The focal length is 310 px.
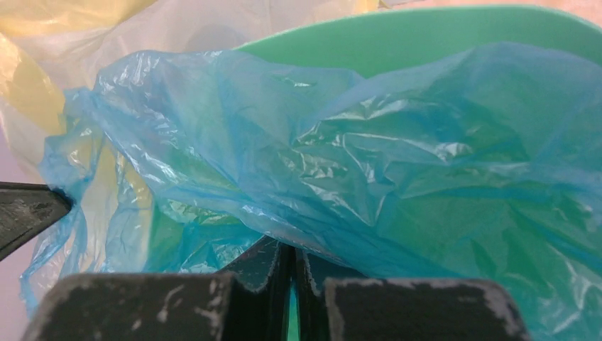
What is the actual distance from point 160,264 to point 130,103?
86mm

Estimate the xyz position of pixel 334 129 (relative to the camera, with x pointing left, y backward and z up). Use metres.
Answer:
(-0.015, -0.144, 0.020)

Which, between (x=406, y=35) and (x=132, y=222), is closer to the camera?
(x=406, y=35)

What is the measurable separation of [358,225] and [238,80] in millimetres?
89

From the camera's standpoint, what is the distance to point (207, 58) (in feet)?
0.50

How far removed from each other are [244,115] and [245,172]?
0.090 feet

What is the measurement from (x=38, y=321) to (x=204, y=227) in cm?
12.7

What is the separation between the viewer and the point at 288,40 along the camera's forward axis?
0.509 ft

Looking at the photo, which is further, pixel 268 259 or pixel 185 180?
pixel 185 180

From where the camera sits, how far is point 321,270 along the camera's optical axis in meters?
0.08

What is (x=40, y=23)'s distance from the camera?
0.540ft

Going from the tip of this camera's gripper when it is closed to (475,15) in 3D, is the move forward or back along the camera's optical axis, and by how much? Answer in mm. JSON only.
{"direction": "back", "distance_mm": 27}

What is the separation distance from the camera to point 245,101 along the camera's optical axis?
0.15 m

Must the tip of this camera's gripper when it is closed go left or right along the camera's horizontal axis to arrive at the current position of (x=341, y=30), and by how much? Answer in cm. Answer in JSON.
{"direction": "right", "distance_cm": 2.3}

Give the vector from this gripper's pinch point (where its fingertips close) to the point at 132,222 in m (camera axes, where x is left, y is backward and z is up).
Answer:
(0.089, -0.018, -0.007)

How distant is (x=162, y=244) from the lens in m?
0.16

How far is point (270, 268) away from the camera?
0.260 ft

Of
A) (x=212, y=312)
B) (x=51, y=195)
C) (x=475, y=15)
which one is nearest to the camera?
(x=212, y=312)

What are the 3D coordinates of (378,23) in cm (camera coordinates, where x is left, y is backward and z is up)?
(-3.5, -13.8, 6.8)

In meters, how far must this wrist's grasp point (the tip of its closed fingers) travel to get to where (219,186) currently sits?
0.04

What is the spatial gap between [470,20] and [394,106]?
0.147ft

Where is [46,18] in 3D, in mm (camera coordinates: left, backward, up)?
(137, -164, 83)

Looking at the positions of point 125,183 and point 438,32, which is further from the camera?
point 125,183

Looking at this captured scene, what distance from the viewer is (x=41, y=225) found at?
5.65 inches

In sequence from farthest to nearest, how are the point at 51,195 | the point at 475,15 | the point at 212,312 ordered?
the point at 51,195 → the point at 475,15 → the point at 212,312

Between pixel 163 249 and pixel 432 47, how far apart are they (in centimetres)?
16.6

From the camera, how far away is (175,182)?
0.15 metres
